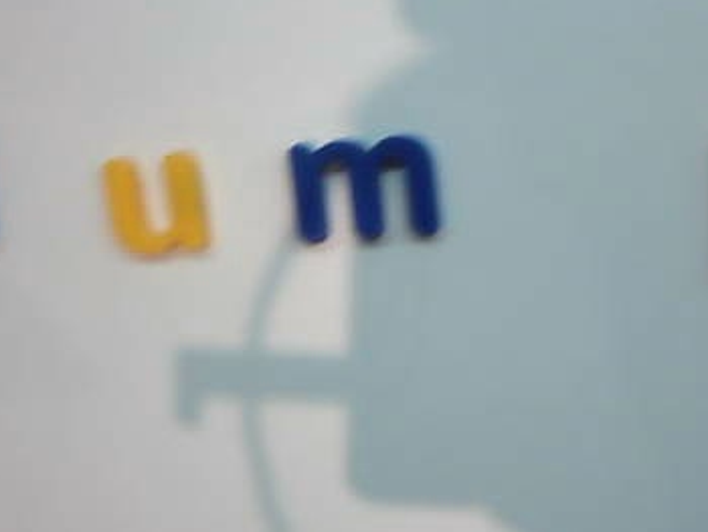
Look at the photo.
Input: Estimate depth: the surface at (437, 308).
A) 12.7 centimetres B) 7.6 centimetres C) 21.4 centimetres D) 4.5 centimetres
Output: C) 21.4 centimetres
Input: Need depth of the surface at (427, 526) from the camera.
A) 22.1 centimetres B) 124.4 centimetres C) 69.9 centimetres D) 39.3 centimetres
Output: A) 22.1 centimetres
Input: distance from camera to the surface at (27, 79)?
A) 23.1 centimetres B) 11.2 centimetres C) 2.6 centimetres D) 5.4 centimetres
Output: A) 23.1 centimetres
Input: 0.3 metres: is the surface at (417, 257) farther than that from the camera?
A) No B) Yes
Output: A) No
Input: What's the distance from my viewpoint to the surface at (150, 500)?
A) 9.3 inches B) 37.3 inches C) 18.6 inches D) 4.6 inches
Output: A) 9.3 inches
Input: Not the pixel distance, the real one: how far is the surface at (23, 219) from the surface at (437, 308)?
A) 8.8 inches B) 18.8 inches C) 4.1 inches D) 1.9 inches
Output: C) 4.1 inches
